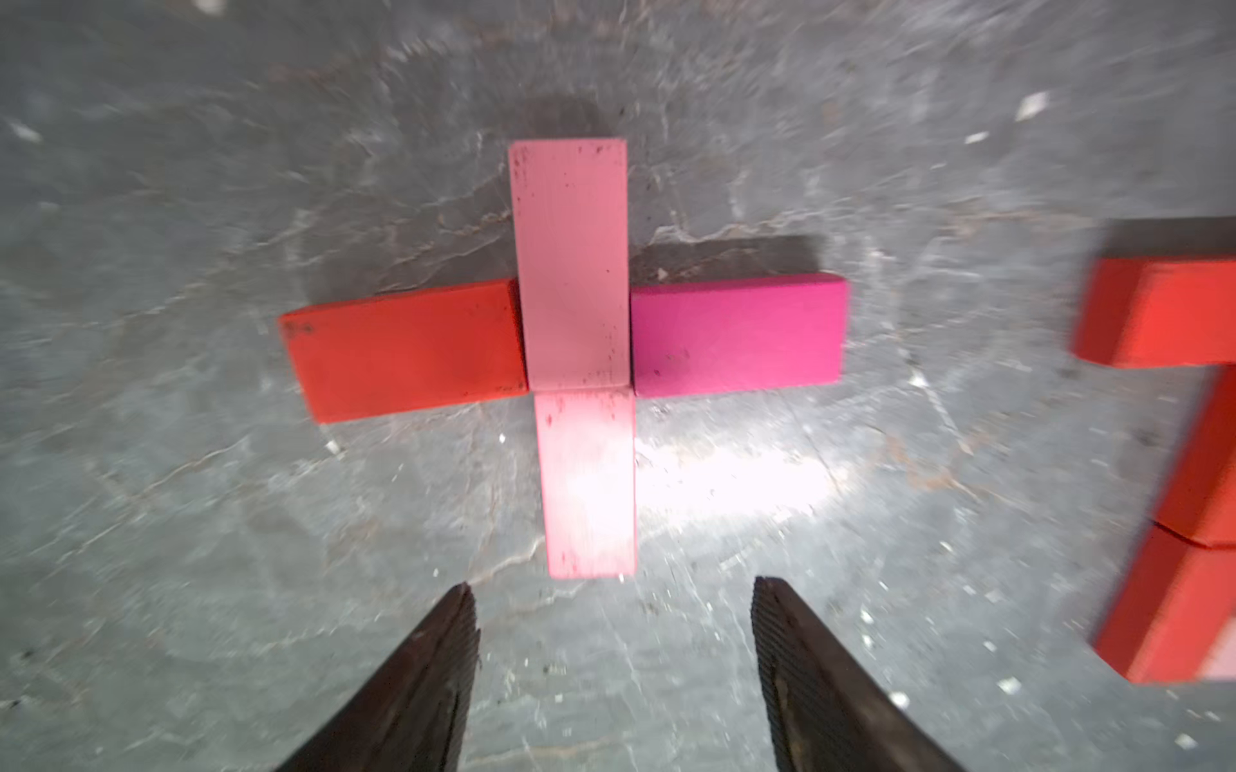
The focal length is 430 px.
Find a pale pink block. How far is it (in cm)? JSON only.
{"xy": [586, 480], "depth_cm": 13.0}
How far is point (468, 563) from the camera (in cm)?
15.3
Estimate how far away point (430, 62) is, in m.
0.108
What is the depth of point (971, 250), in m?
0.131
